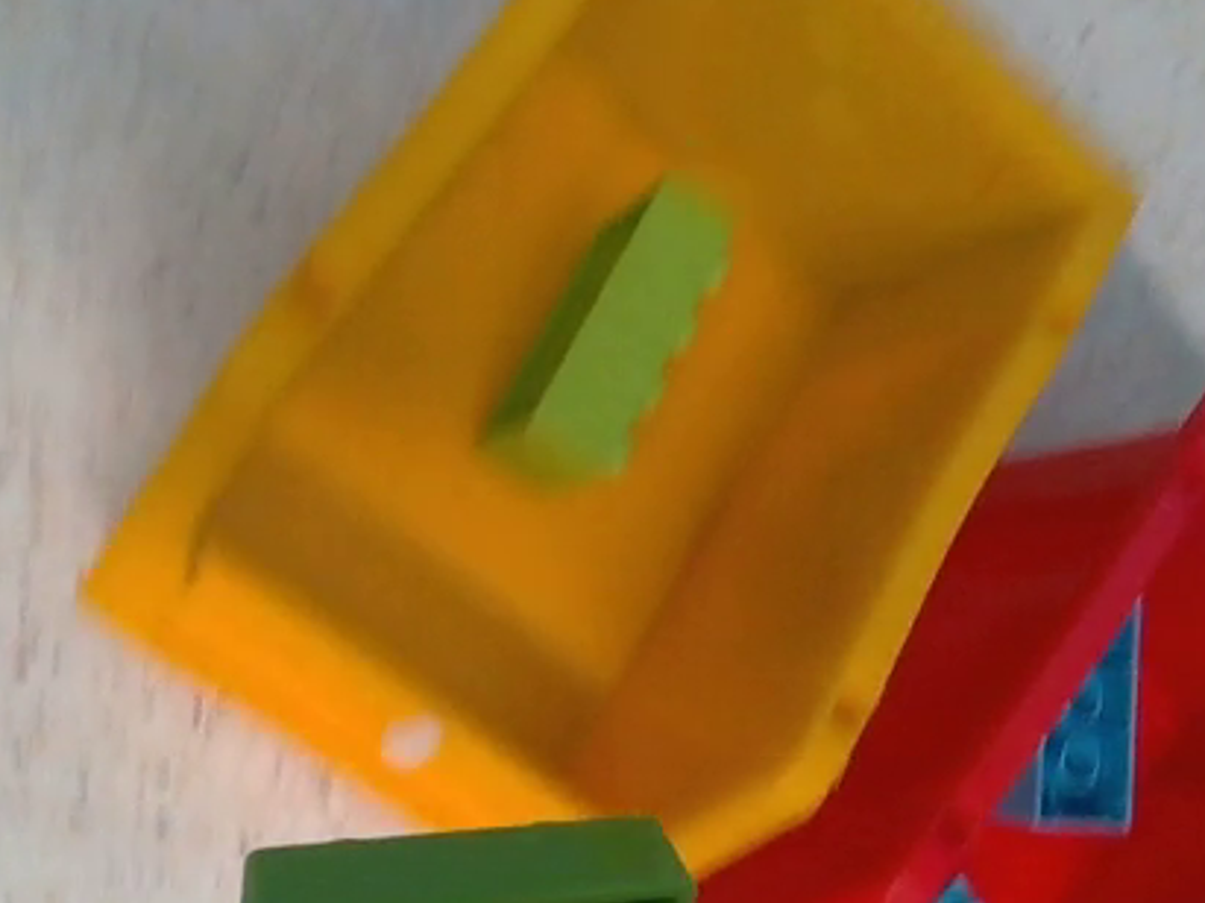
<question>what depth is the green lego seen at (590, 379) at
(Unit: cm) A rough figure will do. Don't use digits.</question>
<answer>twenty-three centimetres</answer>
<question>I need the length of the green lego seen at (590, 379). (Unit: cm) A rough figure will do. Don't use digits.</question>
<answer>seven centimetres</answer>
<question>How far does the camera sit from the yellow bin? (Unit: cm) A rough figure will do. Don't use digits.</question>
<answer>twenty-six centimetres</answer>
